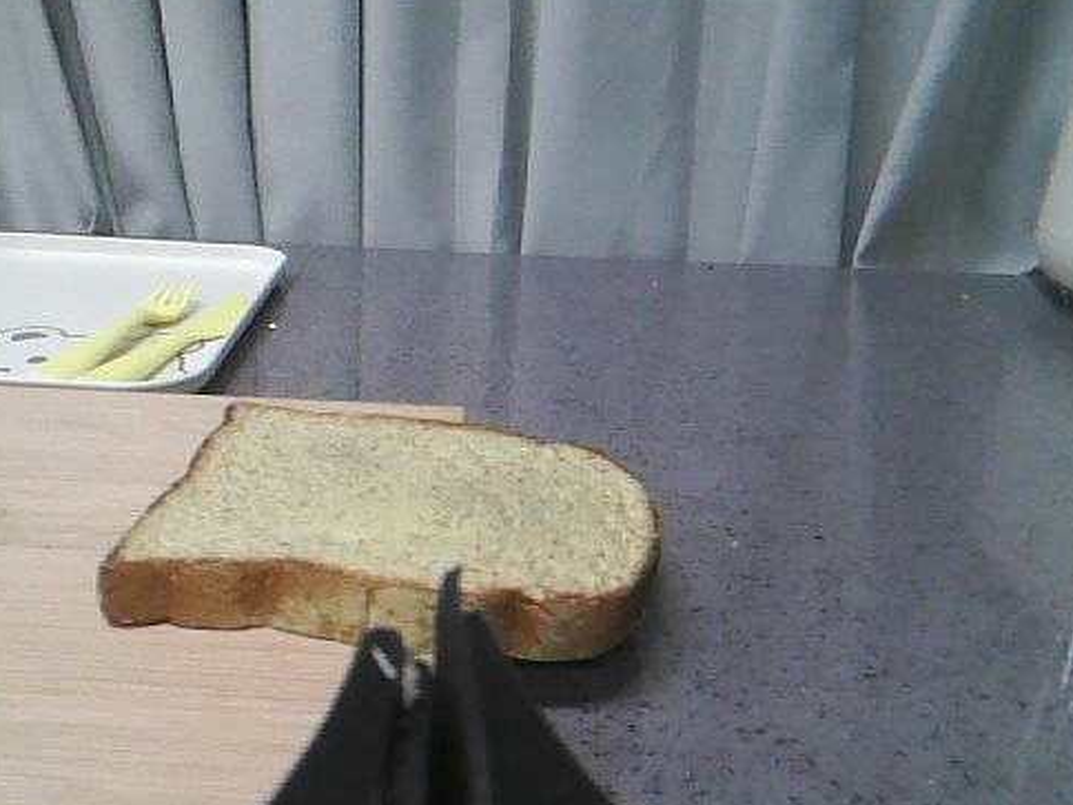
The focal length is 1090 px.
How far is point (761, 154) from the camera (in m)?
0.711
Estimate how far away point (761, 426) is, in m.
0.469
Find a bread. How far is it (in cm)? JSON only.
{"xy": [322, 524], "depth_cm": 29.8}
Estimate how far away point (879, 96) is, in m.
0.707
